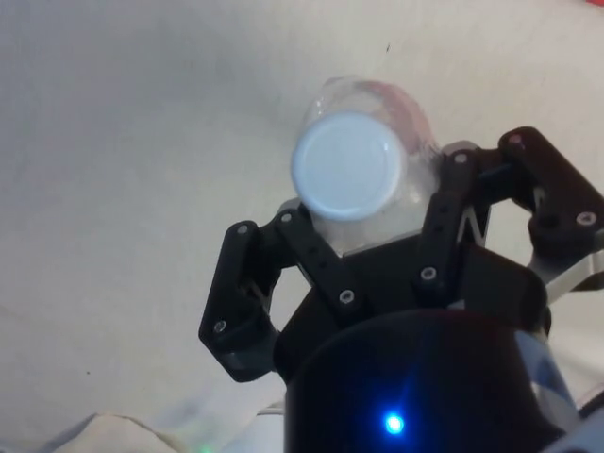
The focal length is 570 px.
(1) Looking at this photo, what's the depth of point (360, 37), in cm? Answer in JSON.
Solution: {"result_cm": 38.5}
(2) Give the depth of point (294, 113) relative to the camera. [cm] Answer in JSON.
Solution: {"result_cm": 42.1}
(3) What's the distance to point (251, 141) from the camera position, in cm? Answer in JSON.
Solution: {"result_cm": 43.3}
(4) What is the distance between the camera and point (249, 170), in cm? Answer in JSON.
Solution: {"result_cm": 45.2}
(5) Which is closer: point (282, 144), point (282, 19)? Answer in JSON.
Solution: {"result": "point (282, 19)"}
